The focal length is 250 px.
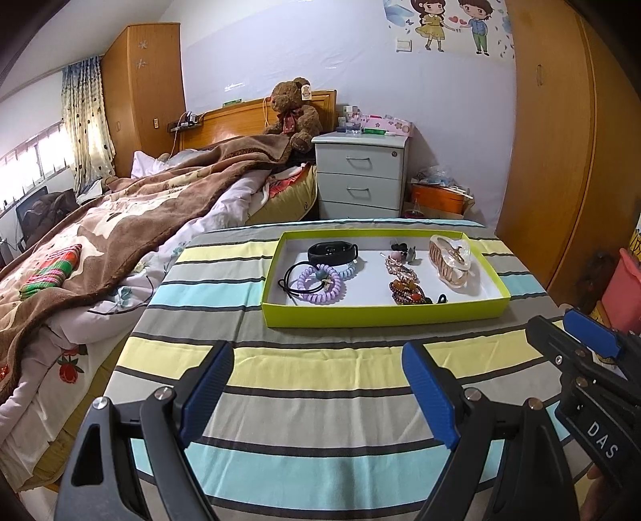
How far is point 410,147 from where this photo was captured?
1.199 metres

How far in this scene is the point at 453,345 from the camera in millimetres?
214

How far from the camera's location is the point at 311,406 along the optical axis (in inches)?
7.11

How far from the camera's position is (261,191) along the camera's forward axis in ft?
2.935

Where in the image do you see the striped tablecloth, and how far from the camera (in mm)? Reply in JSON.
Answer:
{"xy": [320, 384], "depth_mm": 196}

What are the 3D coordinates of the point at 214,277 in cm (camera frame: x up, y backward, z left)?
(-0.3, -32.3, 14.2)

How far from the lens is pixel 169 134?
5.245 feet

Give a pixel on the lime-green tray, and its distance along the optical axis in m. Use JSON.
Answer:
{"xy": [384, 314], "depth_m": 0.228}

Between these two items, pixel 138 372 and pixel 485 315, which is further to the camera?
pixel 485 315

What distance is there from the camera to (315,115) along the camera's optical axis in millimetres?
1037

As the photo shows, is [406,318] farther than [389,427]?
Yes

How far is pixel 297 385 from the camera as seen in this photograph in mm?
196

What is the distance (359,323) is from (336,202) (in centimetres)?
95.5

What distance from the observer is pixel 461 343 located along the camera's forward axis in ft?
0.703

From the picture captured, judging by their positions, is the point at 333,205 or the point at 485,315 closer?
the point at 485,315

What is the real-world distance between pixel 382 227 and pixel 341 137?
73.8 cm

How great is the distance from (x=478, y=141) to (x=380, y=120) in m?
0.581

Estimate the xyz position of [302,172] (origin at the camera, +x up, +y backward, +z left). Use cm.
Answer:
(47.3, -105.8, 6.6)

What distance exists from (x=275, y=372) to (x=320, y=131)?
1.234 metres
